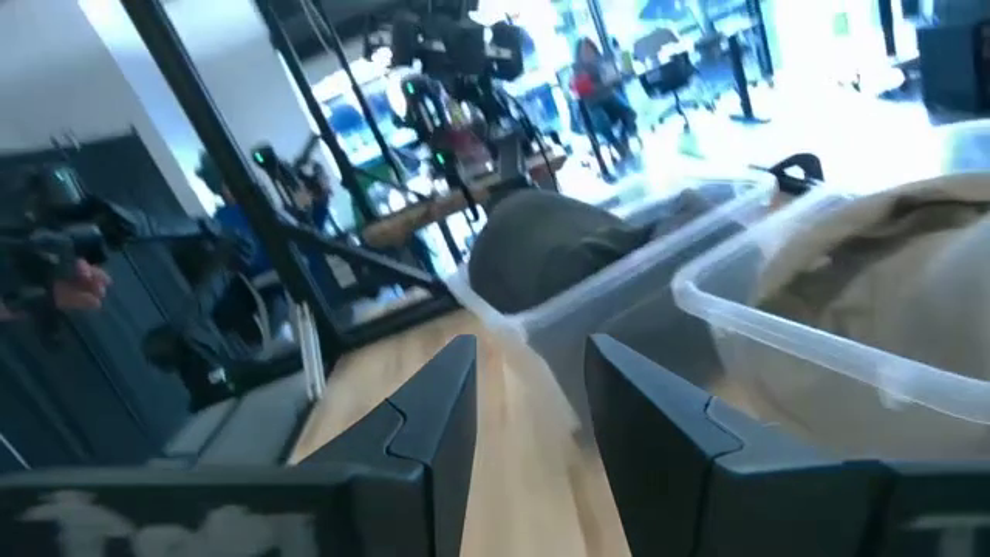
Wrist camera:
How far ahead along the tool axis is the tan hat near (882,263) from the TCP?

16.3 centimeters

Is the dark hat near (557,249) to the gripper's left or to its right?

Right

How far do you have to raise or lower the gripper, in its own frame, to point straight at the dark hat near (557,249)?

7.6 centimeters down

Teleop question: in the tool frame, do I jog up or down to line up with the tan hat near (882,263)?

Down

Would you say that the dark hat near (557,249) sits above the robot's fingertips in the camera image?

Yes

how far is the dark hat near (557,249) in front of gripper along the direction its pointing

33.0 centimeters

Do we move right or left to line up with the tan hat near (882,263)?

Right

